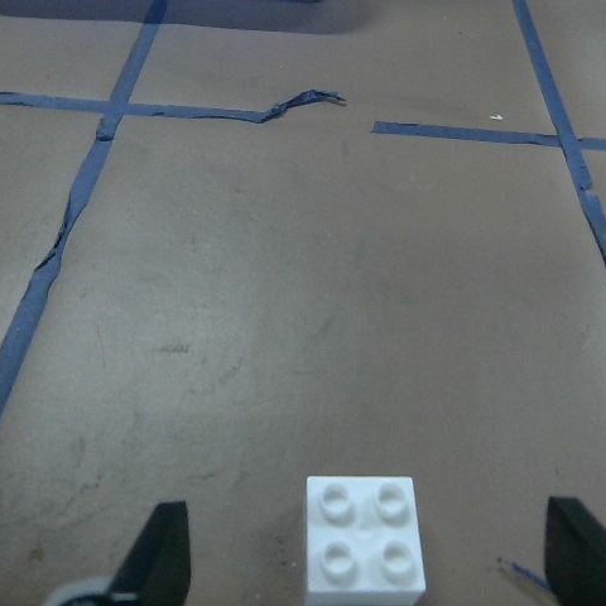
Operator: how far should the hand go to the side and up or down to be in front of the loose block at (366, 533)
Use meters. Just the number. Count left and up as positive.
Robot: [-0.001, -0.006]
